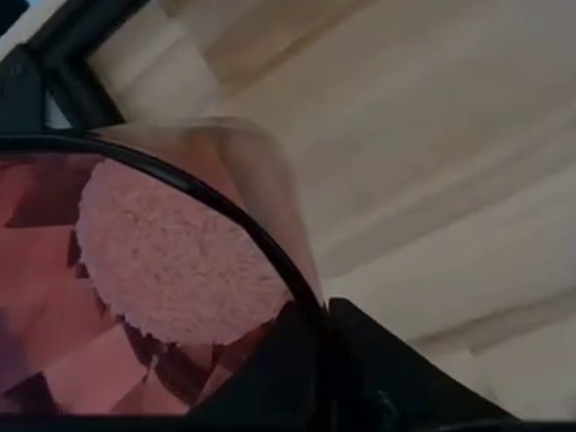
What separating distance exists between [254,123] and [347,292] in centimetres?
10.5

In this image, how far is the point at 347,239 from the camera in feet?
0.869

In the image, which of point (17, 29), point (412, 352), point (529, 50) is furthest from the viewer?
point (17, 29)

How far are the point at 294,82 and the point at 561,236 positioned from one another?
14.9cm

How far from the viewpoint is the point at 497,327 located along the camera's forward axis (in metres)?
0.256

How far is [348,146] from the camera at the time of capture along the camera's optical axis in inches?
9.85

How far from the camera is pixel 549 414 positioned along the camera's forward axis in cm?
26.2

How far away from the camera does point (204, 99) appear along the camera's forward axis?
0.265 metres

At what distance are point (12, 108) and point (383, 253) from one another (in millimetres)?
228

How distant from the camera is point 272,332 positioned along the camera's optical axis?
0.282 feet

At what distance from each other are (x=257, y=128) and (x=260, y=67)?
1.19 inches

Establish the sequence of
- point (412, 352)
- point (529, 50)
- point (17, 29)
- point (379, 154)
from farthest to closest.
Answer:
point (17, 29), point (379, 154), point (529, 50), point (412, 352)

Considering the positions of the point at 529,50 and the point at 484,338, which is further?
the point at 484,338

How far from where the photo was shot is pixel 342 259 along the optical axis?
0.269m

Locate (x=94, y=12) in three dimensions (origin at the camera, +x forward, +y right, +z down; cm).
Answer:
(26.2, -10.2, -10.7)

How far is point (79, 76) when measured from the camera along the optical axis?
276mm

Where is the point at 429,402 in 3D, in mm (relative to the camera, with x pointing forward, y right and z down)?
(62, 18, 24)

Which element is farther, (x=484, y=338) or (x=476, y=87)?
(x=484, y=338)

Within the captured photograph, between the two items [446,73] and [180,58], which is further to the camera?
[180,58]

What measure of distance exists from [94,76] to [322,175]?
14.2 centimetres

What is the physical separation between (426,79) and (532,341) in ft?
0.474

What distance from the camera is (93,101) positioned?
0.277m

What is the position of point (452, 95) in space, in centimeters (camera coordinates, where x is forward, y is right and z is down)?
(23.0, 7.6, -5.5)
